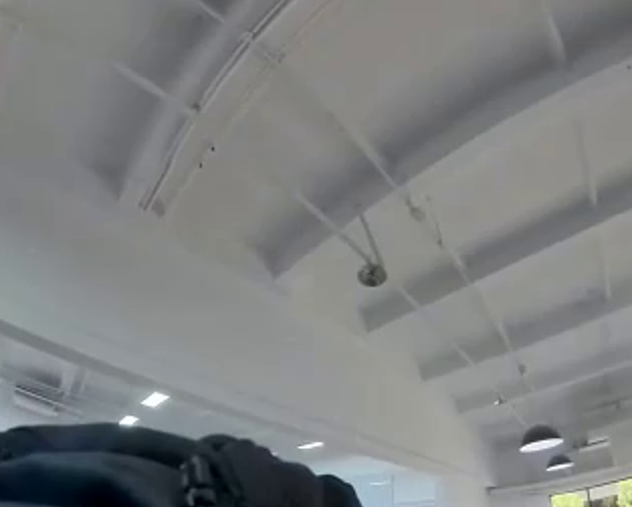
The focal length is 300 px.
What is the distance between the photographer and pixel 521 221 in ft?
8.873

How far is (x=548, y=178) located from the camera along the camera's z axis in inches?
93.94

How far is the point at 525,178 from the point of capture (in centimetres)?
242.0

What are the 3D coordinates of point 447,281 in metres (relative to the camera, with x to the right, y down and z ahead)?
(1.391, 0.245, 3.157)

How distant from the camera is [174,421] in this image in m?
5.109

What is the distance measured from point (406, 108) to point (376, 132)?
0.261 m

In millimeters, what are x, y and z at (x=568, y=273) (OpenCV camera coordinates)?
(2828, 25, 2978)

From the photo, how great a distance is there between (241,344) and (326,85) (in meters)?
1.938

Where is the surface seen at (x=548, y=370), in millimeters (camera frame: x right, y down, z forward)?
(3750, 1582, 3965)

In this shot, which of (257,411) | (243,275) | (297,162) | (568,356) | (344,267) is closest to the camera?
(257,411)

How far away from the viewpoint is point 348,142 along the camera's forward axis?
7.467 feet

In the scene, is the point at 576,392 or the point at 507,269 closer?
the point at 507,269

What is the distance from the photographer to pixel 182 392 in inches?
69.91

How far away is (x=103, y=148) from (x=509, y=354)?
4.891 meters

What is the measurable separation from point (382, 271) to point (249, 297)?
49.21 inches

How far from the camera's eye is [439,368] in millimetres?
4141

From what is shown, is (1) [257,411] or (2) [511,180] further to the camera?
(2) [511,180]

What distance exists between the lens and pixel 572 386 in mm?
3964

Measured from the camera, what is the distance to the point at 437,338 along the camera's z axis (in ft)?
12.749

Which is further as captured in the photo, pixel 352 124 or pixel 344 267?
pixel 344 267

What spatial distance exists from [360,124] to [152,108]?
1.364m

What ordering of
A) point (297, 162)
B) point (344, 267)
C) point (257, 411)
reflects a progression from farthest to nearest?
point (344, 267)
point (297, 162)
point (257, 411)

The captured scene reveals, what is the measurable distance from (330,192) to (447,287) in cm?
161.4
